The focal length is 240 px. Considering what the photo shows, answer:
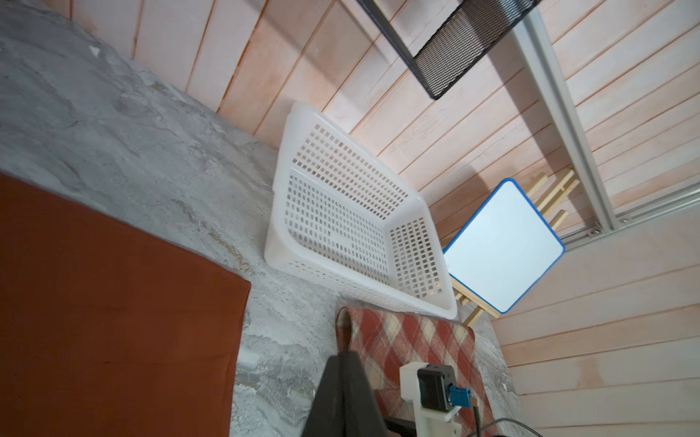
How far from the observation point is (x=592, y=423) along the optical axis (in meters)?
0.563

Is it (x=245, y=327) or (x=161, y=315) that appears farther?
(x=245, y=327)

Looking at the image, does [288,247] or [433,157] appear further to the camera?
[433,157]

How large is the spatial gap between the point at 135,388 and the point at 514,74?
1.914 feet

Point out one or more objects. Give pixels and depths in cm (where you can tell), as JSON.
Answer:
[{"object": "white perforated basket", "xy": [288, 261]}, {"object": "rust-orange skirt", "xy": [113, 303], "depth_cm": 20.2}]

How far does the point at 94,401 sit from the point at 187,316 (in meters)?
0.074

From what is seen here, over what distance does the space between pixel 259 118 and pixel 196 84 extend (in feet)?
0.312

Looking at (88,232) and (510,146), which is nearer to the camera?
(88,232)

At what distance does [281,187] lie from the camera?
0.270 meters

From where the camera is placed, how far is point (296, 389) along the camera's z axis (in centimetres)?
27.6

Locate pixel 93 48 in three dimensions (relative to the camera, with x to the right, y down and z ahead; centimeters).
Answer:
(-31.5, -20.4, 30.7)

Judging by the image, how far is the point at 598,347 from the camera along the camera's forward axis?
1.961 feet

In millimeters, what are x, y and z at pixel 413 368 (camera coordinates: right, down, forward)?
(68, 137, 244)

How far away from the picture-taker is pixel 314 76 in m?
0.376

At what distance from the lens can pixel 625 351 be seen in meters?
0.566

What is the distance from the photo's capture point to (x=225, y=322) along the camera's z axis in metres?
0.249

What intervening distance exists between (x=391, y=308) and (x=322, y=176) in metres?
0.256

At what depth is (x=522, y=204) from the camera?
482 mm
